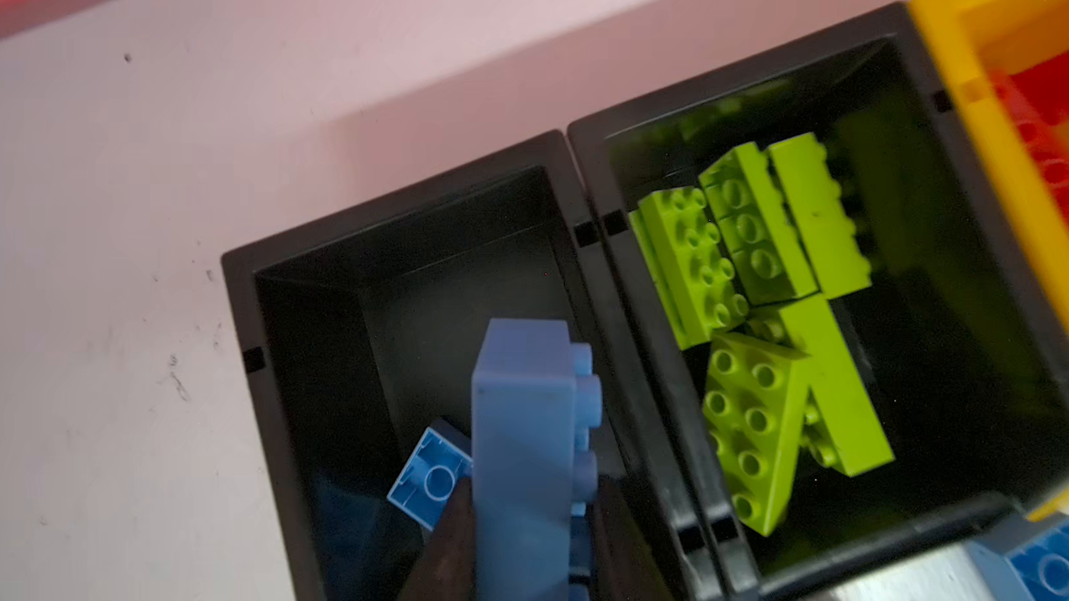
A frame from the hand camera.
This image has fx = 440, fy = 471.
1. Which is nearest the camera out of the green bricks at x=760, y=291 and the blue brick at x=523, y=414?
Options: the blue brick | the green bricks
the blue brick
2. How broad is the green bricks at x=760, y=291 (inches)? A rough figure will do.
1 inch.
